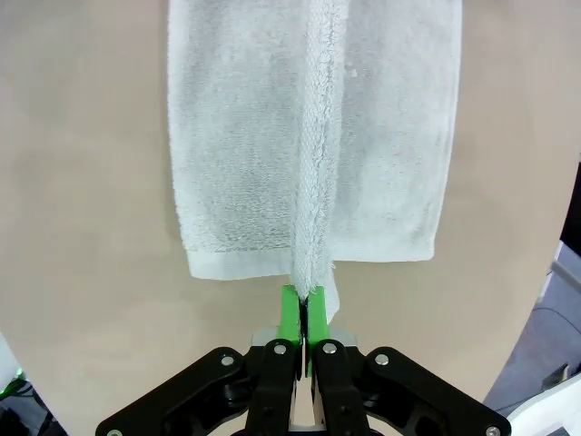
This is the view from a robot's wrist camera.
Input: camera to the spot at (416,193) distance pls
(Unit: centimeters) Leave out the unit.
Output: 21.9
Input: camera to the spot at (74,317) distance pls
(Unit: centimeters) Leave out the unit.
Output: 23.9
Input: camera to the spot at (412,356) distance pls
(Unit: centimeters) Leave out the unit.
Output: 28.9
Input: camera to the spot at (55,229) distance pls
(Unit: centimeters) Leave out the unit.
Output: 20.6
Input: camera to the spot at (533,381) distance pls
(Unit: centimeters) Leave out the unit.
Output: 192.8
